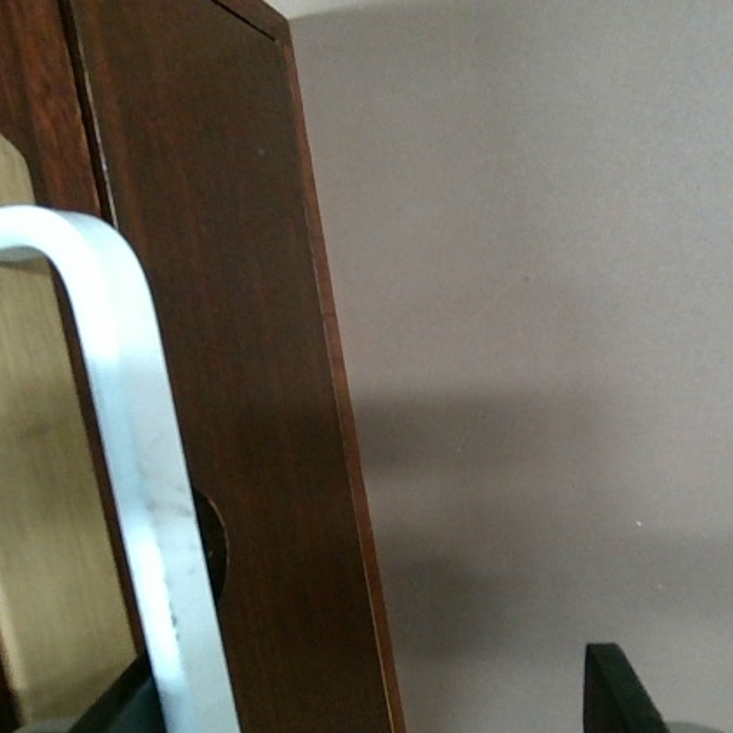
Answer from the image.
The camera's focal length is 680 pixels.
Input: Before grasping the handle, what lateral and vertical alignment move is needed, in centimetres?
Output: 4.8 cm to the left, 9.6 cm up.
